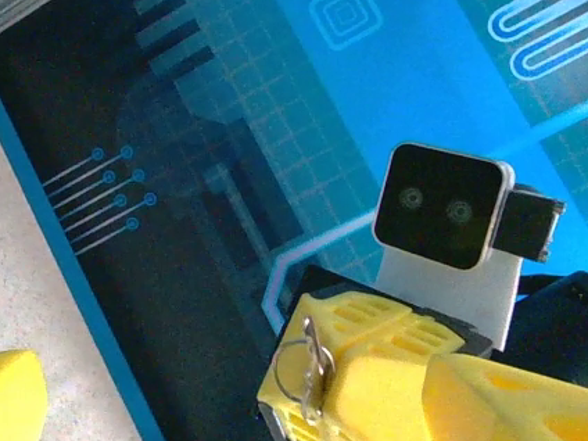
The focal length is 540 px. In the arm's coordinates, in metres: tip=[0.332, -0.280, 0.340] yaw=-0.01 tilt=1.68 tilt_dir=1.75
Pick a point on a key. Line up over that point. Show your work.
Key: at (314, 366)
Spot straight below the gripper: left of the image
Gap right in the image ≈ 0.025 m
Gap up in the image ≈ 0.030 m
Image right, in the arm's axes = (cos(yaw), sin(yaw)) = (cos(-0.01), sin(-0.01)) = (1.000, -0.010)
Image up, in the arm's axes = (-sin(yaw), cos(yaw)) = (0.010, 1.000)
Move = gap right · image right + gap up · image up = 0.025 · (1.000, -0.010) + 0.030 · (0.010, 1.000) = (0.025, 0.030) m
New position = tip + move = (0.332, -0.280) + (0.025, 0.030) = (0.357, -0.250) m
Length of the move = √(0.025² + 0.030²) = 0.039 m
Lined up already (within 0.02 m)? 0.039 ≥ 0.02, so no
